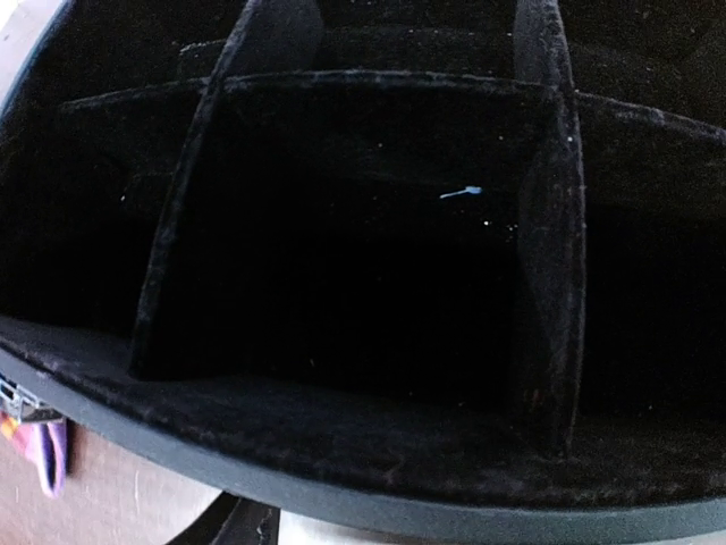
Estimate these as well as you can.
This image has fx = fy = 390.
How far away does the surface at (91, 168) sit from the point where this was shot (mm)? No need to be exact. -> ~119 millimetres
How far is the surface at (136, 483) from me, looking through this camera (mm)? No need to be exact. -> ~124 millimetres
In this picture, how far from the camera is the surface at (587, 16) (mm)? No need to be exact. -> ~103 millimetres
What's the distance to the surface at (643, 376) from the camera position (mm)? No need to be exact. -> ~102 millimetres
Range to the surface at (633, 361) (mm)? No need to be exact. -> ~104 millimetres
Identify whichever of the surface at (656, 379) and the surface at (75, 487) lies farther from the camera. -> the surface at (75, 487)
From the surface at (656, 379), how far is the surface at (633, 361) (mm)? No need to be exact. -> ~12 millimetres
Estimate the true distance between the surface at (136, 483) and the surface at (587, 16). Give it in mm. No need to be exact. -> ~254 millimetres
